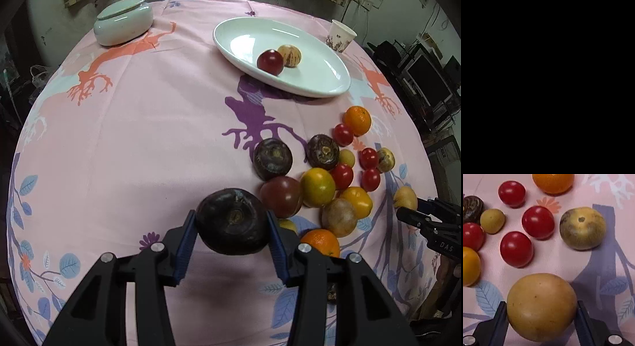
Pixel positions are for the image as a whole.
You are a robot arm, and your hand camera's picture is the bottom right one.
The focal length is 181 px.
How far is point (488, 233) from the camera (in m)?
0.195
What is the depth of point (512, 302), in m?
0.100
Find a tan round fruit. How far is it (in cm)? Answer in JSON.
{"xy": [541, 306], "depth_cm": 9.4}
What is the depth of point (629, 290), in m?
0.146
